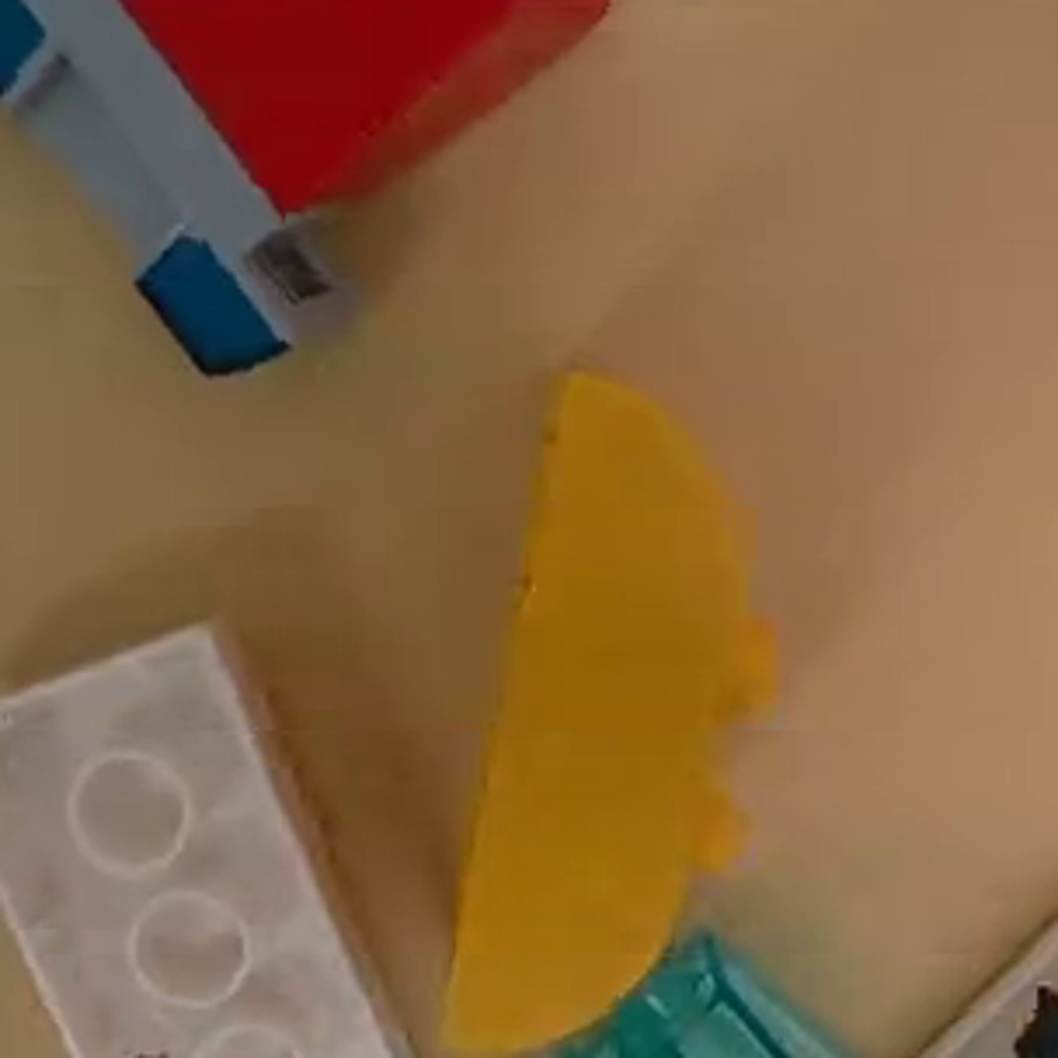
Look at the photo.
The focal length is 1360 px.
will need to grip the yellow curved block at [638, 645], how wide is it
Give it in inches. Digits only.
0.8
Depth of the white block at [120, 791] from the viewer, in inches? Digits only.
5.5
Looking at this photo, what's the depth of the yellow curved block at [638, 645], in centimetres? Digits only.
12.6
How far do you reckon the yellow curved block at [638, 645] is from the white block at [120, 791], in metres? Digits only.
0.057
